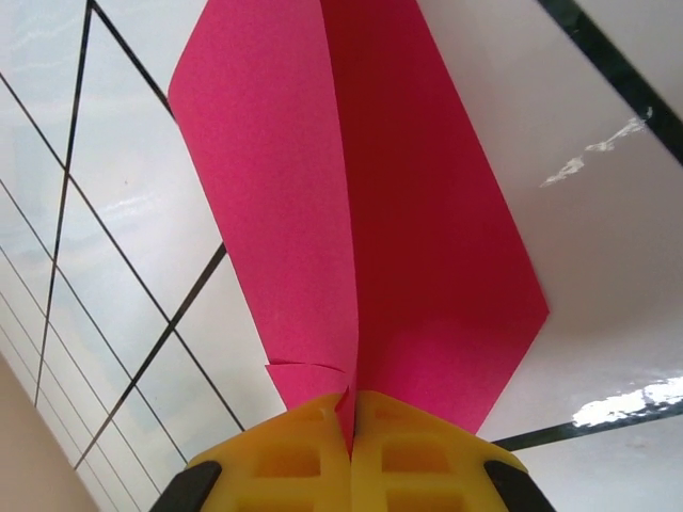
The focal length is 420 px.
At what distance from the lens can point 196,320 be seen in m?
0.193

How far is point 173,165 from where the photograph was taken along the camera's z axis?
159mm

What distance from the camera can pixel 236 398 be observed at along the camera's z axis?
197 mm

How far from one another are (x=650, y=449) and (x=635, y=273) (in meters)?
0.041

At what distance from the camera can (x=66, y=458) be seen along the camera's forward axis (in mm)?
584

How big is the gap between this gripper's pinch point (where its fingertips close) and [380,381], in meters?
0.022

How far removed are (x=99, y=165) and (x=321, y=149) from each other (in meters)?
0.143

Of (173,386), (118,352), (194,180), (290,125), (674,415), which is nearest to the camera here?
(674,415)

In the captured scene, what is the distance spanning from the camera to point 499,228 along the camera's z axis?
0.293ft

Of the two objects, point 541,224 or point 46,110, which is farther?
point 46,110

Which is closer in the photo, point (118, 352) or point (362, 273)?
point (362, 273)

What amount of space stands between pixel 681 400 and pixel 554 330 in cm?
2.6

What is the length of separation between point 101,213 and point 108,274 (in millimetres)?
42

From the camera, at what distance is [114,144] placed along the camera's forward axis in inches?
7.10

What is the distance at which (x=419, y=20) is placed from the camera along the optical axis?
3.30 inches

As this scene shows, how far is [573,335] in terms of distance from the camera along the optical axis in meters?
0.090

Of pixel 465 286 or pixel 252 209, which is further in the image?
pixel 252 209

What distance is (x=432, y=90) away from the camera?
8.6 centimetres

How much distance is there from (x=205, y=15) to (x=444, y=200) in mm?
86

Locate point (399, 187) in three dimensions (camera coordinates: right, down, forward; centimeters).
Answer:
(1.3, -1.6, 9.3)

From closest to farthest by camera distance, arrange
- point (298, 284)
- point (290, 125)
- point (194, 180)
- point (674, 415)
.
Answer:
1. point (674, 415)
2. point (290, 125)
3. point (298, 284)
4. point (194, 180)

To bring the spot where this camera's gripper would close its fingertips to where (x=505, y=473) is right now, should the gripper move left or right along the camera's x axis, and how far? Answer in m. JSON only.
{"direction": "right", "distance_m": 0.021}

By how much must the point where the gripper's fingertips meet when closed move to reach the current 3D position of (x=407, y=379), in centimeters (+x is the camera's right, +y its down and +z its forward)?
(1.5, -0.3, 1.7)

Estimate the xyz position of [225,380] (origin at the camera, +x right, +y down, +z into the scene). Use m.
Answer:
(-0.054, 0.056, 0.197)

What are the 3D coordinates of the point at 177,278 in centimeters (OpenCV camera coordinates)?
(-7.4, 0.8, 18.9)

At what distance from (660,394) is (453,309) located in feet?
0.143

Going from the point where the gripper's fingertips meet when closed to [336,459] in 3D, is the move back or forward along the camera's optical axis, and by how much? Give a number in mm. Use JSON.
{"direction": "back", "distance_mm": 30}
